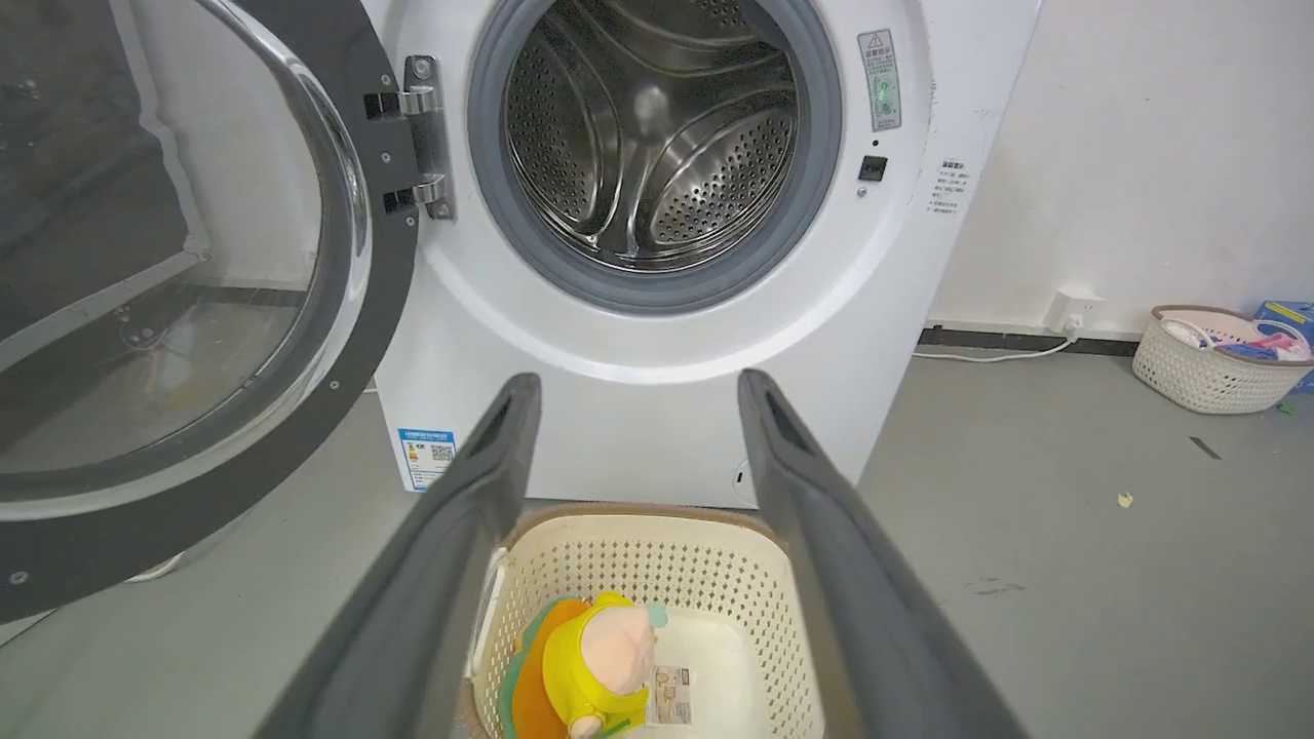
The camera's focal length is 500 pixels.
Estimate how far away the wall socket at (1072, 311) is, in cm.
106.1
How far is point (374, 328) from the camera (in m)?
0.432
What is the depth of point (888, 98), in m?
0.426
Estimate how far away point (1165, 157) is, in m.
0.910
